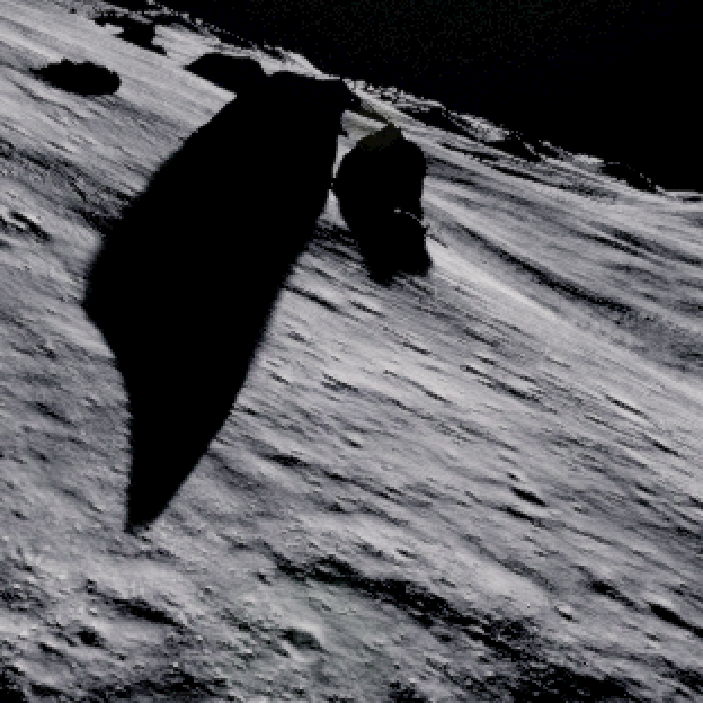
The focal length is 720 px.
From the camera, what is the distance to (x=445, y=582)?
1243cm

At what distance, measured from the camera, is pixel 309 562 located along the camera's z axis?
11599mm

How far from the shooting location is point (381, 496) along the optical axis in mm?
14077

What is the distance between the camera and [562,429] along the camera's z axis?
20.7 m

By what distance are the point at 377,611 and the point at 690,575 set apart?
8.32 m

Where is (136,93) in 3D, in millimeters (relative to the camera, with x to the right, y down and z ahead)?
(-13381, -16116, 43059)

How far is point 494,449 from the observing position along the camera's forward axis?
1776cm

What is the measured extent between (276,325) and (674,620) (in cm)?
1116

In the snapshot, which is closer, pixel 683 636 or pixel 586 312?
pixel 683 636

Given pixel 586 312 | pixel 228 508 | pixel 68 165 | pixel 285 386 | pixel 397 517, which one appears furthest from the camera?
pixel 586 312

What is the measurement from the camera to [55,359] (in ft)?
44.1

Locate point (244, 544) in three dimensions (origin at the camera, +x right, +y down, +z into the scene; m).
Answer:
(-1.60, 2.79, 11.41)

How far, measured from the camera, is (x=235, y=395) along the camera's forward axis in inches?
605

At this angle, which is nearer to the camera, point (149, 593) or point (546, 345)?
point (149, 593)

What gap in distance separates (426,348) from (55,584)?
1493cm

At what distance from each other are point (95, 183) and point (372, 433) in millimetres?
13553

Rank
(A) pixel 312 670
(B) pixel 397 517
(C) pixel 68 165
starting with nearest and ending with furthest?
1. (A) pixel 312 670
2. (B) pixel 397 517
3. (C) pixel 68 165

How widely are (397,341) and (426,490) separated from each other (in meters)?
7.98

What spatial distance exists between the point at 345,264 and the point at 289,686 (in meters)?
20.3

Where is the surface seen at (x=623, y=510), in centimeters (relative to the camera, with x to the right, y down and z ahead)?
(636, 358, 1754)

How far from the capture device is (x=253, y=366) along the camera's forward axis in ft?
55.4

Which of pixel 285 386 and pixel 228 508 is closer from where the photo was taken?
pixel 228 508

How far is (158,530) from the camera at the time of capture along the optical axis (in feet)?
35.9
